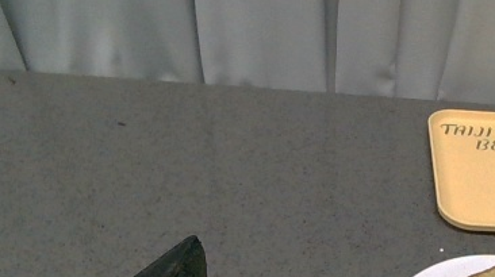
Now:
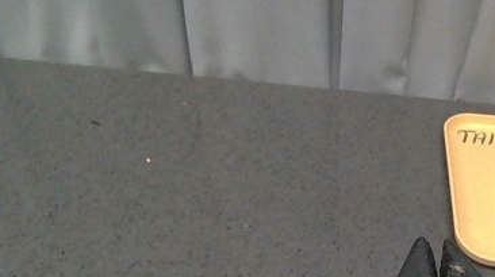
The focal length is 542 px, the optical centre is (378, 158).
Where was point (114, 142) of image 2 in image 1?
[139, 139]
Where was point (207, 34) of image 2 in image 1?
[217, 46]
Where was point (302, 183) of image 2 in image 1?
[304, 168]
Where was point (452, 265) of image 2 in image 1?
on the gripper
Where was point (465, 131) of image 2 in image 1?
[447, 125]
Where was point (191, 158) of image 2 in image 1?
[207, 151]
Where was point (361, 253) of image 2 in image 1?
[357, 222]
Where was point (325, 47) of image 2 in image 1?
[322, 55]
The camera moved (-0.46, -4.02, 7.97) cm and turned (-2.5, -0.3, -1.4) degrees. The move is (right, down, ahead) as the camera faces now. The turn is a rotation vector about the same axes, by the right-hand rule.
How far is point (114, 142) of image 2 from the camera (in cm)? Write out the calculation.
Same point in image 1: (139, 139)
Lens distortion: small
Corrected for the turn = (139, 139) rotated by (2.5, 0.3, 1.4) degrees = (143, 110)
Disparity in y = 110 − 142 = -32 px
Pixels from centre = 110 − 158 = -48 px
Depth = (focal length × move down − pixels from centre × move ahead) ÷ disparity = (542 × (-4.02) − (-48) × 7.97) ÷ (-32) = (-2178.84 − (-382.56)) ÷ (-32) = -1796.28 ÷ (-32) = 56.1 cm
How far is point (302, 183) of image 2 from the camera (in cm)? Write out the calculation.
Same point in image 1: (304, 168)
Lens distortion: small
Corrected for the turn = (304, 168) rotated by (2.5, 0.3, 1.4) degrees = (307, 143)
Disparity in y = 143 − 183 = -40 px
Pixels from centre = 143 − 158 = -15 px
Depth = (focal length × move down − pixels from centre × move ahead) ÷ disparity = (542 × (-4.02) − (-15) × 7.97) ÷ (-40) = (-2178.84 − (-119.55)) ÷ (-40) = -2059.29 ÷ (-40) = 51.5 cm
